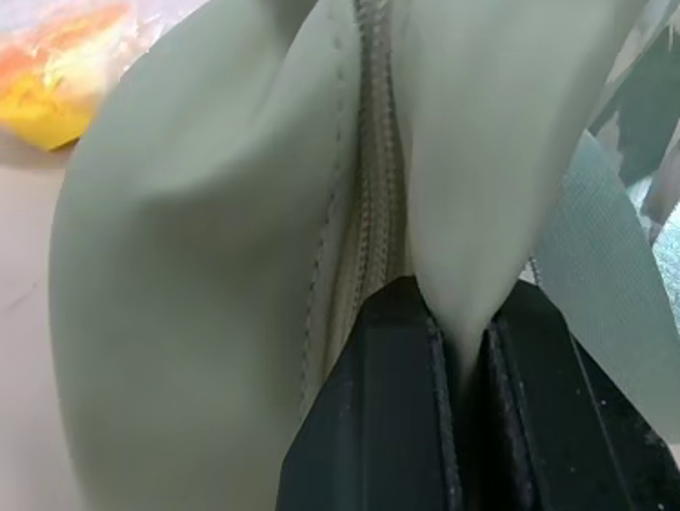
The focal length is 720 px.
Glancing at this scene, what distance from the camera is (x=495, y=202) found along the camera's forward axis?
0.075 m

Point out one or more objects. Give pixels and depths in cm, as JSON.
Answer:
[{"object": "yellow wrapped packet", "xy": [35, 77], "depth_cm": 33.3}]

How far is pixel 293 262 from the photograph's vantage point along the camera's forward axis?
10.2 centimetres

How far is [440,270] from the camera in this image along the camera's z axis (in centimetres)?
8.0

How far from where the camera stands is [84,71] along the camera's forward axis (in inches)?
13.28

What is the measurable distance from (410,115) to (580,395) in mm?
41

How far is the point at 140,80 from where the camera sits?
10.8 cm

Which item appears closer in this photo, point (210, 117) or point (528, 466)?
point (528, 466)

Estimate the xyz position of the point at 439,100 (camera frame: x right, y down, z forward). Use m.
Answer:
(0.012, -0.018, 0.084)

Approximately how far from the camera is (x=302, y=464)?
63 mm

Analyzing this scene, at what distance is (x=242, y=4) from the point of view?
11.0cm

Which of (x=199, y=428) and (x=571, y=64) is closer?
(x=571, y=64)

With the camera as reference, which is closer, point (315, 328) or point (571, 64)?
point (571, 64)

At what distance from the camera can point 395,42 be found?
0.299ft

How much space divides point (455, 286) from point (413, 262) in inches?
0.41

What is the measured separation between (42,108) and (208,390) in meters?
0.266

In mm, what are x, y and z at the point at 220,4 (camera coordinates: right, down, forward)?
(-18, -39, 113)

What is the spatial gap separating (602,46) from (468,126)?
17 mm
